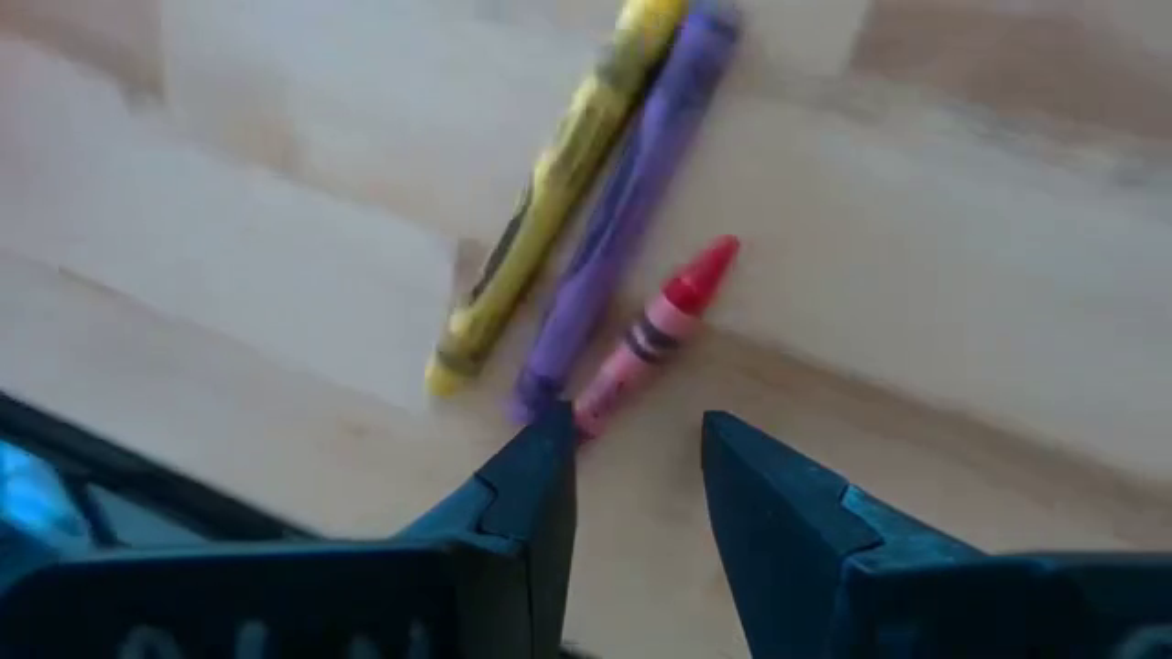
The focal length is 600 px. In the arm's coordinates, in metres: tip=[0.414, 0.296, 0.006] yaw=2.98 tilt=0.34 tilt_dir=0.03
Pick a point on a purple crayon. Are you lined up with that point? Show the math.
Purple crayon: at (623, 202)
Spot straight below the gripper: (660, 414)
Gap right in the picture ~ -0.007 m
Gap up in the picture ~ 0.041 m
Picture right, in the arm's axes = (cos(yaw), sin(yaw)) = (cos(2.98), sin(2.98)) = (-0.987, 0.161)
Picture up, in the arm's axes = (-sin(yaw), cos(yaw)) = (-0.161, -0.987)
Move = gap right * picture right + gap up * picture up = -0.007 * (-0.987, 0.161) + 0.041 * (-0.161, -0.987) = (0.000, -0.042) m
Goal = tip + move = (0.414, 0.296) + (0.000, -0.042) = (0.414, 0.254) m
Length of the move = sqrt(0.000**2 + (-0.042)**2) = 0.042 m
Lined up (within 0.02 m)? 0.042 >= 0.02, so no
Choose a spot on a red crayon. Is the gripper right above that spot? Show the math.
Red crayon: at (654, 334)
Spot straight below the gripper: (660, 414)
Gap right in the picture ~ -0.002 m
Gap up in the picture ~ 0.018 m
Picture right, in the arm's axes = (cos(yaw), sin(yaw)) = (cos(2.98), sin(2.98)) = (-0.987, 0.161)
Picture up, in the arm's axes = (-sin(yaw), cos(yaw)) = (-0.161, -0.987)
Move = gap right * picture right + gap up * picture up = -0.002 * (-0.987, 0.161) + 0.018 * (-0.161, -0.987) = (-0.001, -0.018) m
Goal = tip + move = (0.414, 0.296) + (-0.001, -0.018) = (0.413, 0.278) m
Length of the move = sqrt((-0.001)**2 + (-0.018)**2) = 0.018 m
Lined up (within 0.02 m)? 0.018 < 0.02, so yes
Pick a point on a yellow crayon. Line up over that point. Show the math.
Yellow crayon: at (541, 202)
Spot straight below the gripper: (660, 414)
Gap right in the picture ~ -0.022 m
Gap up in the picture ~ 0.041 m
Picture right, in the arm's axes = (cos(yaw), sin(yaw)) = (cos(2.98), sin(2.98)) = (-0.987, 0.161)
Picture up, in the arm's axes = (-sin(yaw), cos(yaw)) = (-0.161, -0.987)
Move = gap right * picture right + gap up * picture up = -0.022 * (-0.987, 0.161) + 0.041 * (-0.161, -0.987) = (0.015, -0.044) m
Goal = tip + move = (0.414, 0.296) + (0.015, -0.044) = (0.429, 0.252) m
Length of the move = sqrt(0.015**2 + (-0.044)**2) = 0.046 m
Lined up already (within 0.02 m)? 0.046 >= 0.02, so no
